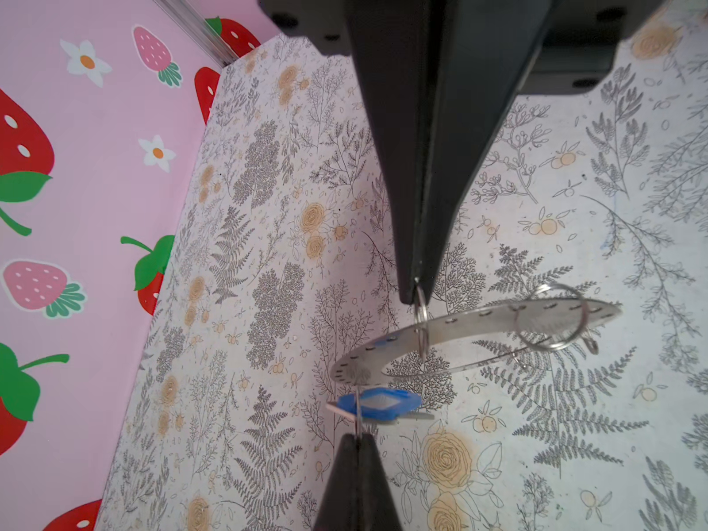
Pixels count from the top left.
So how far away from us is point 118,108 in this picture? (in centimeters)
roughly 54.4 centimetres
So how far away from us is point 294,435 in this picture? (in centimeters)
roughly 30.8 centimetres
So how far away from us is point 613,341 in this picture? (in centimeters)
roughly 19.9 centimetres
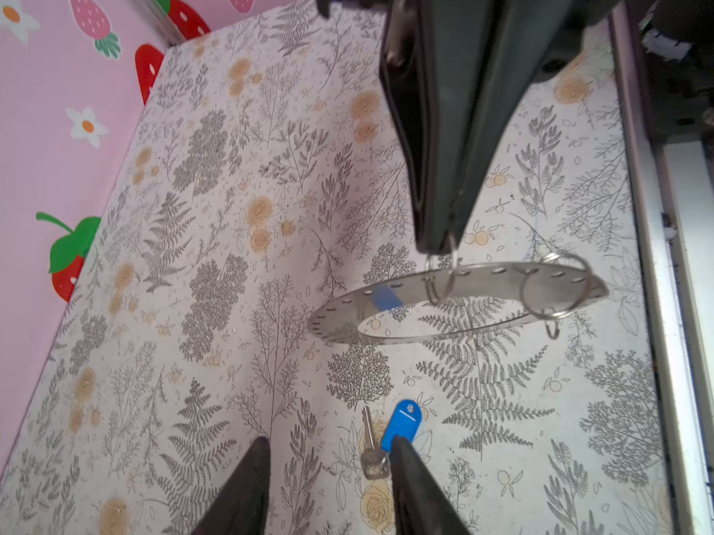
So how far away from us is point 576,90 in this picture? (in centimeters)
roughly 31.0 centimetres
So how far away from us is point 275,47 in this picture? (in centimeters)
roughly 49.2 centimetres
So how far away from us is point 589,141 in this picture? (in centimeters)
roughly 29.0 centimetres
